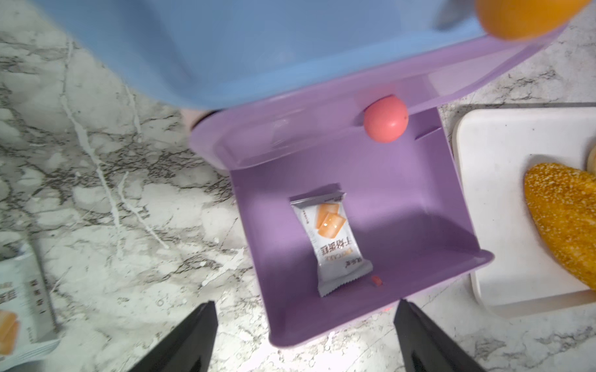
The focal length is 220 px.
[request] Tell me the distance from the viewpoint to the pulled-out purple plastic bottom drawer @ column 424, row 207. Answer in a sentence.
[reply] From the viewpoint of this photo, the pulled-out purple plastic bottom drawer @ column 424, row 207 is 23.7 cm away.
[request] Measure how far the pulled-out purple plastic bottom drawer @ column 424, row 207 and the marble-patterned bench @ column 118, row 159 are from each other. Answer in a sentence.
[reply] In the real scene, the pulled-out purple plastic bottom drawer @ column 424, row 207 and the marble-patterned bench @ column 118, row 159 are separated by 31.2 cm, point to point.
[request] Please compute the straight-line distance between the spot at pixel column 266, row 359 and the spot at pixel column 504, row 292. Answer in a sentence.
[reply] The 3D distance between the spot at pixel column 266, row 359 and the spot at pixel column 504, row 292 comes to 26.6 cm.
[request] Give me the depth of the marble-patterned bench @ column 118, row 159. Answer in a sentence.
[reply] The marble-patterned bench @ column 118, row 159 sits 21.0 cm from the camera.
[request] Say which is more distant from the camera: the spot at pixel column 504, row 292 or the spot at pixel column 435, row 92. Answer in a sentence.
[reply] Of the two, the spot at pixel column 504, row 292 and the spot at pixel column 435, row 92, the farther is the spot at pixel column 504, row 292.
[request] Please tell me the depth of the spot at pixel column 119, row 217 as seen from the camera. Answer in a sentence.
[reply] The camera's distance to the spot at pixel column 119, row 217 comes out to 20.5 cm.
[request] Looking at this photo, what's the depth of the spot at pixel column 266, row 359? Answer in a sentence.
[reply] The estimated depth of the spot at pixel column 266, row 359 from the camera is 20.6 cm.
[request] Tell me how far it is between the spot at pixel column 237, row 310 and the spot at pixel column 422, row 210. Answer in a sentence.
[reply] distance from the spot at pixel column 237, row 310 to the spot at pixel column 422, row 210 is roughly 21.4 cm
